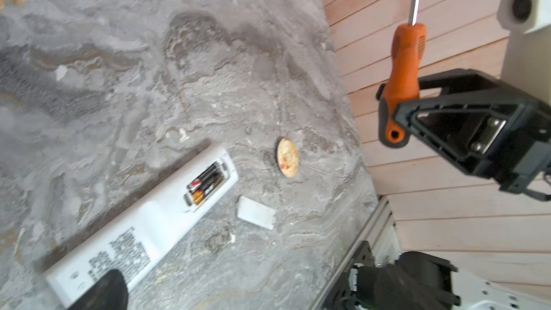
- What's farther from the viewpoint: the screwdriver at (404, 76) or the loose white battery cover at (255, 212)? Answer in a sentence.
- Comparing how far the screwdriver at (404, 76) and the loose white battery cover at (255, 212) are from the camera, the farther is the loose white battery cover.
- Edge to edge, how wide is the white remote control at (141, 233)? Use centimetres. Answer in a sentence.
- A grasp on the white remote control at (141, 233) requires a jaw opening of about 4.9cm.
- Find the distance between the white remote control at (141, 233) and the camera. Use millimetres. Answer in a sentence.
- The distance between the lens and the white remote control at (141, 233) is 215mm.
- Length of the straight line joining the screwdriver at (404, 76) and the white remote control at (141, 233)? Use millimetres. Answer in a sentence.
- Between the screwdriver at (404, 76) and the white remote control at (141, 233), the distance is 241mm.
